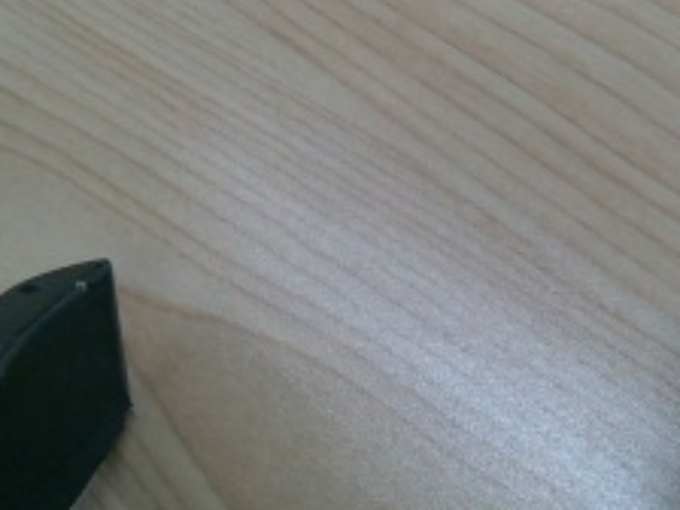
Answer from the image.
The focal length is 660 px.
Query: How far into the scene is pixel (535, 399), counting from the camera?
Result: 0.093 m
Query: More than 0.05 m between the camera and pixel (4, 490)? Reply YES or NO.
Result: YES
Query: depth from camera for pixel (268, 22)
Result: 0.128 m
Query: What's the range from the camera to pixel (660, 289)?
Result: 0.098 m
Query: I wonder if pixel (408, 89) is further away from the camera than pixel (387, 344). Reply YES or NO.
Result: YES
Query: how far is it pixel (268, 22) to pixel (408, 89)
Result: 0.031 m
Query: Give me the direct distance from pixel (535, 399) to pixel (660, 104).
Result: 0.060 m
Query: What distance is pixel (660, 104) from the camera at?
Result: 0.114 m
